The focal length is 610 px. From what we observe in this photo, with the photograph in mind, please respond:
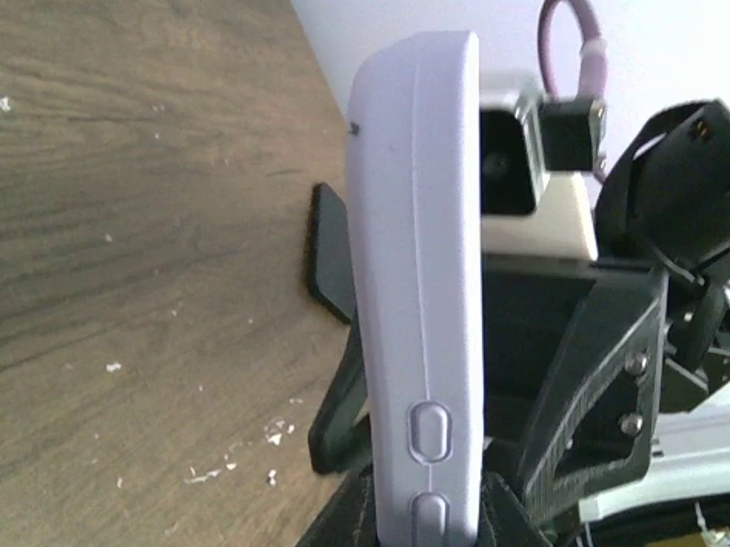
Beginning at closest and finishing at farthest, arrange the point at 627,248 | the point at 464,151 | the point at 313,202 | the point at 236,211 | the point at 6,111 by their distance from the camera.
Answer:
the point at 464,151
the point at 627,248
the point at 6,111
the point at 236,211
the point at 313,202

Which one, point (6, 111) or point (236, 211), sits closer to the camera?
point (6, 111)

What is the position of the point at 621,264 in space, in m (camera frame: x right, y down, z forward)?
(0.087, -0.003, 0.198)

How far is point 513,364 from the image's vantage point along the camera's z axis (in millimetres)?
208

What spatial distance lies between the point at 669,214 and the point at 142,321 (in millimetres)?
287

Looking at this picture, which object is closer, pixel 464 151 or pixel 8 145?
pixel 464 151

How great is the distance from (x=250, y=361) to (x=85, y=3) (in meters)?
0.266

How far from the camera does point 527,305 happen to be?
20.1 centimetres

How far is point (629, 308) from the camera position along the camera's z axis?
0.170 meters

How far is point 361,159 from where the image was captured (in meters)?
0.063

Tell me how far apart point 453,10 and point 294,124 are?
0.861 ft

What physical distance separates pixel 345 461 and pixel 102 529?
17.9cm

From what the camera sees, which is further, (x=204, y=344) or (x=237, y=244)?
(x=237, y=244)

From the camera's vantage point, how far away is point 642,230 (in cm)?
24.8

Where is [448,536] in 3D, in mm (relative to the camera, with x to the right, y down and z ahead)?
(10, 30, 68)

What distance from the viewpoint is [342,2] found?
77.8 centimetres

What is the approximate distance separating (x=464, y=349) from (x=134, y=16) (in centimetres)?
48.4

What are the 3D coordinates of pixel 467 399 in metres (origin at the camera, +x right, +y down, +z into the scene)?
(0.012, 0.015, 0.068)

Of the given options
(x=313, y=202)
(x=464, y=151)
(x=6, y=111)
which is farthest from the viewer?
(x=313, y=202)

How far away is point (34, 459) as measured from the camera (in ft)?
0.914

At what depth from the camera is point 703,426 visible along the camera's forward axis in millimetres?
438

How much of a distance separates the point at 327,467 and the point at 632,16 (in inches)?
26.61

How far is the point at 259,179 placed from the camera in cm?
53.2
